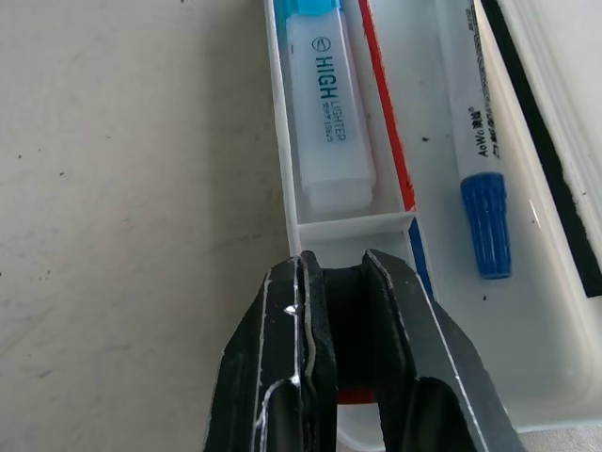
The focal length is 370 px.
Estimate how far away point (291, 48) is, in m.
0.13
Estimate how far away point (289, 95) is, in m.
0.13
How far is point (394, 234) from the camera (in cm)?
12.0
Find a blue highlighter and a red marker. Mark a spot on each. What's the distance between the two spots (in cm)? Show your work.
Blue highlighter: pixel (324, 112), depth: about 12.4 cm
Red marker: pixel (353, 393), depth: about 8.1 cm
Gap in the image plane: about 7.5 cm
Depth gap = 12.4 - 8.1 = 4.3 cm
Distance = sqrt(gap in the image plane^2 + depth gap^2) = sqrt(7.5^2 + 4.3^2) = 8.6 cm
